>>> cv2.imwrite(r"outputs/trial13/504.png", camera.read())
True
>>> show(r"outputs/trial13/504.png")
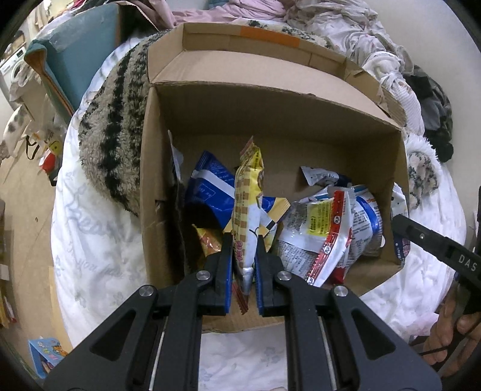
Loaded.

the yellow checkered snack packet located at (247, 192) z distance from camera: 0.089 m
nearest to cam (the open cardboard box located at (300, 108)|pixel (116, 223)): the open cardboard box located at (300, 108)
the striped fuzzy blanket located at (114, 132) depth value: 0.164 m
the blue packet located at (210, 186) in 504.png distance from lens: 0.161 m
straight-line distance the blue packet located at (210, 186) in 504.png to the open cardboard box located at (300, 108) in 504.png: 0.109 m
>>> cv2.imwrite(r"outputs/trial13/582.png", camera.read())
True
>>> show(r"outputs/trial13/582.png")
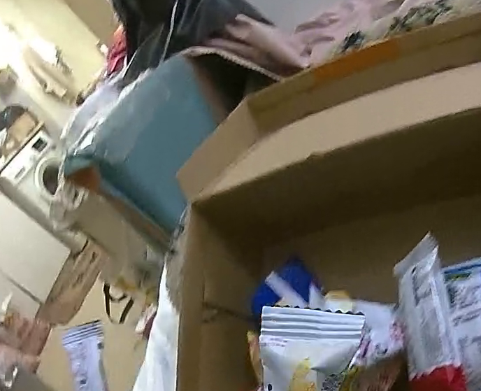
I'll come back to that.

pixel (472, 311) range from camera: 0.215 m
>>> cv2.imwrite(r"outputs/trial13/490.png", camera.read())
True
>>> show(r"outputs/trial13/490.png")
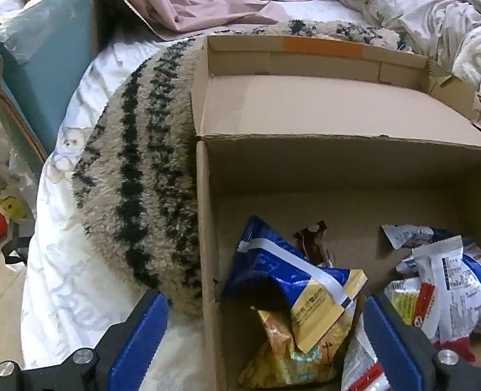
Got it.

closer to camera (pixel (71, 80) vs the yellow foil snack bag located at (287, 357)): the yellow foil snack bag located at (287, 357)
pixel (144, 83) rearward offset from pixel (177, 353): 0.072 m
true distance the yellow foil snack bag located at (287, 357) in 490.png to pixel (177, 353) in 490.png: 0.102 m
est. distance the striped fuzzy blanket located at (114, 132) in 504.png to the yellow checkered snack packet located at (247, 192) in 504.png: 0.177 m
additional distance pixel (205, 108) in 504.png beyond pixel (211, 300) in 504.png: 0.080 m
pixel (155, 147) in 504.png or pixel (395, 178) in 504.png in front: pixel (155, 147) in 504.png
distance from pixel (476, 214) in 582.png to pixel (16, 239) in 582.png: 2.798 m
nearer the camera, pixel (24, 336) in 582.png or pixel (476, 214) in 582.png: pixel (476, 214) in 582.png
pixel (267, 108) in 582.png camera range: 0.494 m
